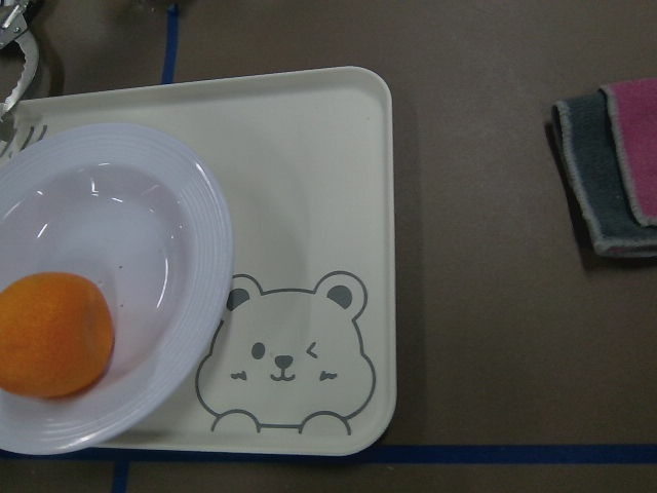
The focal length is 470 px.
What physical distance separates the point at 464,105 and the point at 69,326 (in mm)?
285

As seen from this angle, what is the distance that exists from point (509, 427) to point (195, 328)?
0.179 metres

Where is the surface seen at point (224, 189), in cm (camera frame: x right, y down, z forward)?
(-7.3, -3.9, 33.0)

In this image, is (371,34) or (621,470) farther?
(371,34)

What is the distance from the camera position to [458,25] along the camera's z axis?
349mm

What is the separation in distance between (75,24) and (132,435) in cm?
34.6

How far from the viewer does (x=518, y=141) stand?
0.310m

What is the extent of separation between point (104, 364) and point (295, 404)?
115 mm

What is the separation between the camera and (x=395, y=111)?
13.03 inches

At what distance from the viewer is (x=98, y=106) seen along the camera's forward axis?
0.372 meters

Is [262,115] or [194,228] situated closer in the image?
[194,228]

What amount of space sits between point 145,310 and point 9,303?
0.071m

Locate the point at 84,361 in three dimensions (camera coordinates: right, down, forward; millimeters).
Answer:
(-139, 66, 270)

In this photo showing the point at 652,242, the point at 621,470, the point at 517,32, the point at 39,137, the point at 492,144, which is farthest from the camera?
the point at 39,137

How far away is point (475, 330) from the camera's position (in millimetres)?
273

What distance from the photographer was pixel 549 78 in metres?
0.320

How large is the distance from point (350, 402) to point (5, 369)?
186 millimetres

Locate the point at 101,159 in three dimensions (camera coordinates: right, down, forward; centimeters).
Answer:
(-15.1, -5.6, 31.4)

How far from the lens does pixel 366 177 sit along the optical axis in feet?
1.034

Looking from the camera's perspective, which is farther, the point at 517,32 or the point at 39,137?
the point at 39,137

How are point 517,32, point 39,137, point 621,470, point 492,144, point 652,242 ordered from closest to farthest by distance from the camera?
1. point 621,470
2. point 652,242
3. point 492,144
4. point 517,32
5. point 39,137

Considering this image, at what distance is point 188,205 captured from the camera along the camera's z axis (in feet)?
0.954

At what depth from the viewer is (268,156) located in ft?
1.087
